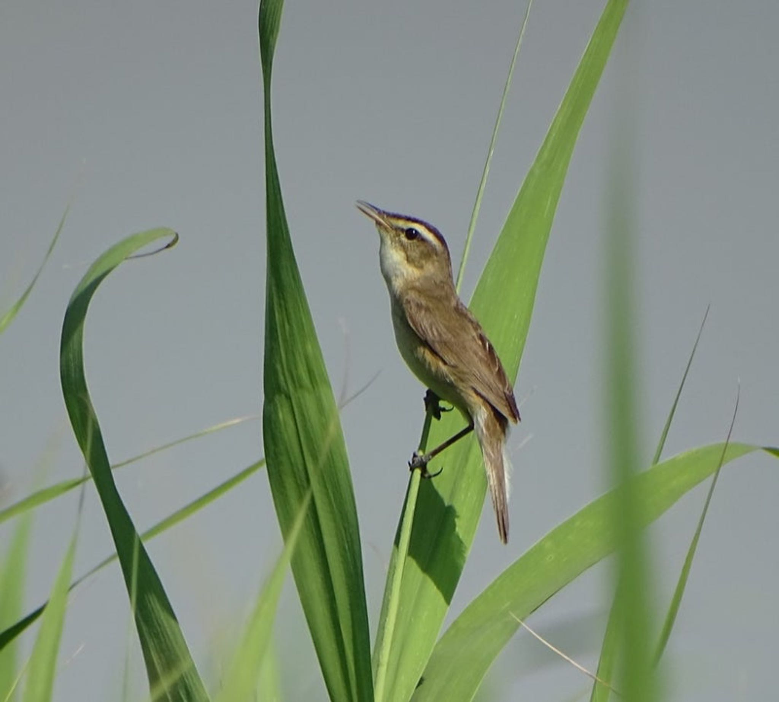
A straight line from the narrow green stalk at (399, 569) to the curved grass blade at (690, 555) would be 10.6 cm long.
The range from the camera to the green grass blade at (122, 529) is 57.5 cm.
